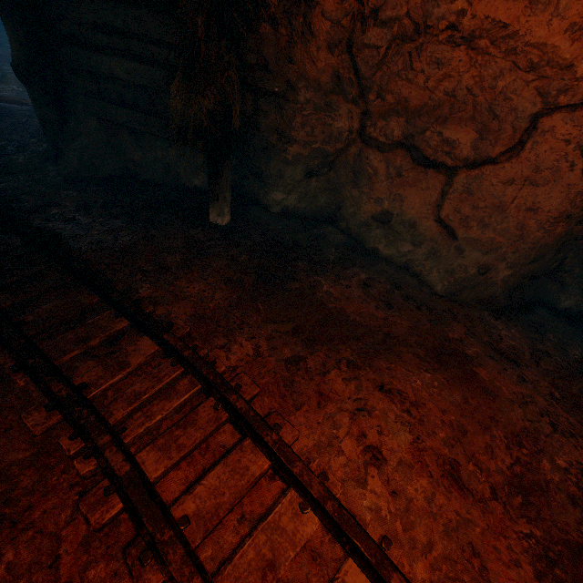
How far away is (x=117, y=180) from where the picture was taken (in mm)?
4473

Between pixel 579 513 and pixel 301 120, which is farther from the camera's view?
pixel 301 120

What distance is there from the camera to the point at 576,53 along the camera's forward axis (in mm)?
2391

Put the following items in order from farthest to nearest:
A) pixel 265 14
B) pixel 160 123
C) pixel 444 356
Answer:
pixel 160 123
pixel 265 14
pixel 444 356

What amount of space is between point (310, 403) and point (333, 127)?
3239 millimetres

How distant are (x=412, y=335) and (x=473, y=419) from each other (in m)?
0.92

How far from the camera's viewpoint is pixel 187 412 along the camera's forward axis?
2.16 meters

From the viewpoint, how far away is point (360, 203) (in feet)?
13.1

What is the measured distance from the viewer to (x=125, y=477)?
1.60 meters

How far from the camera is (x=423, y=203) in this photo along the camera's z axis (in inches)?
141

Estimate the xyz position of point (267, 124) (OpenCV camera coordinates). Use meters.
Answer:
(-0.31, -2.15, 3.74)

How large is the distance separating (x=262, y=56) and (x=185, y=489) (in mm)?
4077

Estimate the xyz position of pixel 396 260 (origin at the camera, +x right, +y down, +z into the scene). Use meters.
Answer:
(1.45, -0.42, 4.00)

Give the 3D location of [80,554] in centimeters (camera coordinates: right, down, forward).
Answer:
(-110, 138, 153)

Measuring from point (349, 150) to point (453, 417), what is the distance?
10.5ft

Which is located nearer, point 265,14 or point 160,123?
point 265,14

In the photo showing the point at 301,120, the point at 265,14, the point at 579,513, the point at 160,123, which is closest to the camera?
the point at 579,513

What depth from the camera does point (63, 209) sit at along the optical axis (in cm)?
371

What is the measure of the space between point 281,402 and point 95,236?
2.75 m

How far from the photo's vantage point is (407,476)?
6.19 ft

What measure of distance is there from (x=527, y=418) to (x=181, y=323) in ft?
9.82

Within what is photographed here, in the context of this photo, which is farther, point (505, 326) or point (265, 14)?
point (505, 326)

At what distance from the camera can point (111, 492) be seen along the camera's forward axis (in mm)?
1579
